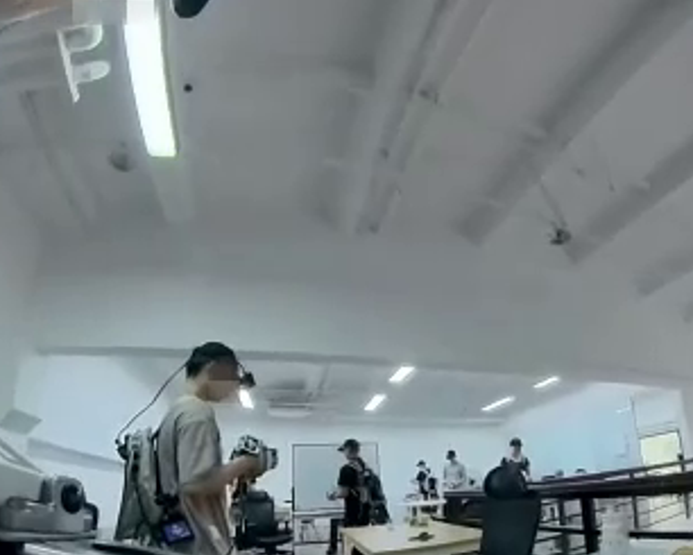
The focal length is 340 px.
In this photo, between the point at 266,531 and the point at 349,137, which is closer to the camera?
the point at 349,137

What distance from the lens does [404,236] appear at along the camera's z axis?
10.813 ft

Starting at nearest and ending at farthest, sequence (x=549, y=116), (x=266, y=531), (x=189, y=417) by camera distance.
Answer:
1. (x=189, y=417)
2. (x=549, y=116)
3. (x=266, y=531)

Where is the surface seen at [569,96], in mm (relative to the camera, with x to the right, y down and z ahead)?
(1448, -1402, 2137)

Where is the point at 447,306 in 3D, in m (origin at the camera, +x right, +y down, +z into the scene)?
(0.881, 0.236, 2.977)

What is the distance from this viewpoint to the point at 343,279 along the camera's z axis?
2.948 meters

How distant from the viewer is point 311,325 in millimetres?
2692

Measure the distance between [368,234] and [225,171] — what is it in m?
1.286

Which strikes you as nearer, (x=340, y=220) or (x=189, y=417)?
(x=189, y=417)

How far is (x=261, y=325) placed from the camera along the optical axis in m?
2.635

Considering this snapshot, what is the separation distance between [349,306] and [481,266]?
142.3cm

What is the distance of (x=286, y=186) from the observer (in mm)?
2988

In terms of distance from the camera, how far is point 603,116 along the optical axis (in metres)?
2.189

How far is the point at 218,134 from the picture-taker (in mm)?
2574

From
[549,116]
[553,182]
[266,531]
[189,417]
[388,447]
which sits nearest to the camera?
[189,417]

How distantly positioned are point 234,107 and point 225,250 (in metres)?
1.080

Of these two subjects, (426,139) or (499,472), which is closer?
(499,472)

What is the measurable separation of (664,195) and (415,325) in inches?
103.51

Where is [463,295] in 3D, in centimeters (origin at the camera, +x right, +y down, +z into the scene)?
(105.8, 13.3, 307.2)

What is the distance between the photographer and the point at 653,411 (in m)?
3.323

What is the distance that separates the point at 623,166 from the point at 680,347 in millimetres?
3044

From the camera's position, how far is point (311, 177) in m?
2.911

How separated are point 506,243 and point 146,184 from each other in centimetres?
329.9
